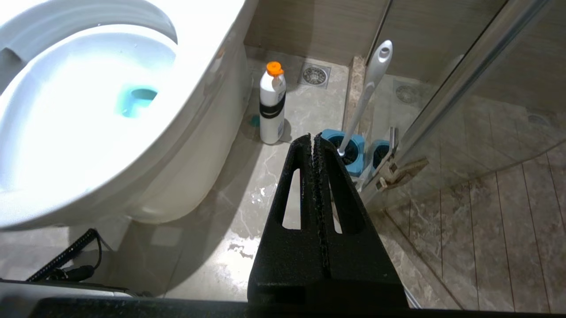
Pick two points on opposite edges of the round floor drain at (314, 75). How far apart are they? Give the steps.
Real span ~ 7.8 cm
Edge pixels: (303, 72), (326, 79)
Apparent span = sqrt((326 - 303)**2 + (79 - 72)**2) = 24 px
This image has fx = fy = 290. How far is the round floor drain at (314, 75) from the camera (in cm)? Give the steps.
Depth = focal length * real span / apparent span = 290 * 7.8 / 24 = 94.2 cm
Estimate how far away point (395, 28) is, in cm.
76.9
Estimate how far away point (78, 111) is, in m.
0.532
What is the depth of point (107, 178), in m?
0.323
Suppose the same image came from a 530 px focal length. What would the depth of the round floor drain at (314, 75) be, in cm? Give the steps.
Depth = focal length * real span / apparent span = 530 * 7.8 / 24 = 172.2 cm
